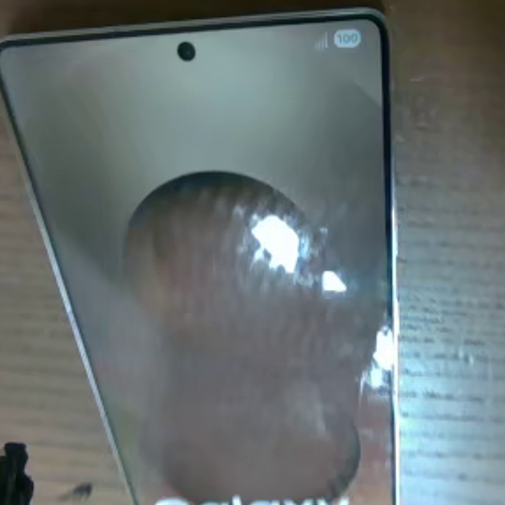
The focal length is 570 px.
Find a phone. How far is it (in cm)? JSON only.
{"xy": [203, 125], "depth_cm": 11.3}
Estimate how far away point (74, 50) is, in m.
0.106
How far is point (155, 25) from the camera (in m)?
0.104
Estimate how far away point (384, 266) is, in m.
0.129
